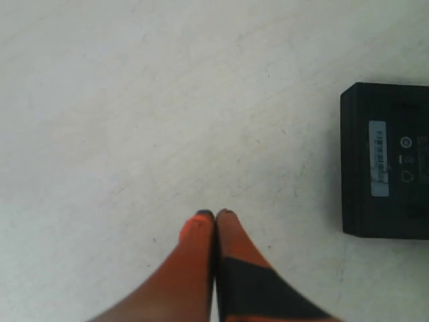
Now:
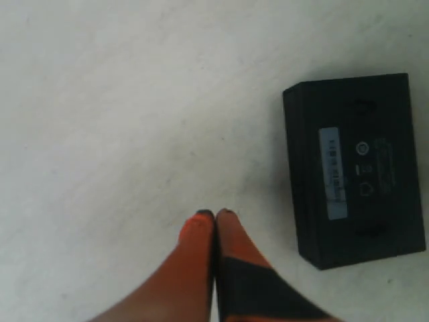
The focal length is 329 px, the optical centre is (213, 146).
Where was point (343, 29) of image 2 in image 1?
[394, 51]
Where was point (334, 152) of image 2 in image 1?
[380, 141]
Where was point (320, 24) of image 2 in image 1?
[374, 46]
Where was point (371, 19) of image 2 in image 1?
[419, 44]
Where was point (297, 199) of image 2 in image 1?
[346, 184]
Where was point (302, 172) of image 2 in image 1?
[351, 159]
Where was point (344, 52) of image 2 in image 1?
[394, 69]
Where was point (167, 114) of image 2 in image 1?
[242, 107]
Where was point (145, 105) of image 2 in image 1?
[226, 99]
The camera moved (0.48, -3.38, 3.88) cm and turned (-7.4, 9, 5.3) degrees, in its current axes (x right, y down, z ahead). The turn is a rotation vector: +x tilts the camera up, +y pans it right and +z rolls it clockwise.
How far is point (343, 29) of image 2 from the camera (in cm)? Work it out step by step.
In image 1: (394, 51)
Lens distortion: small
Without the rotation = (394, 51) rotated by (7.4, -9, -5.3) degrees = (327, -3)
Parallax in y = -3 - 29 = -32 px
Pixels from centre = -3 - 146 = -149 px
Depth = (focal length * move down - pixels from centre * move ahead) / parallax = (329 * (-3.38) - (-149) * 3.88) / (-32) = (-1112.02 - (-578.12)) / (-32) = -533.9 / (-32) = 16.7 cm
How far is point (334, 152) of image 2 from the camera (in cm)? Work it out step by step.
In image 1: (380, 141)
Lens distortion: small
Without the rotation = (380, 141) rotated by (7.4, -9, -5.3) degrees = (318, 87)
Parallax in y = 87 - 152 = -65 px
Pixels from centre = 87 - 146 = -59 px
Depth = (focal length * move down - pixels from centre * move ahead) / parallax = (329 * (-3.38) - (-59) * 3.88) / (-65) = (-1112.02 - (-228.92)) / (-65) = -883.1 / (-65) = 13.6 cm
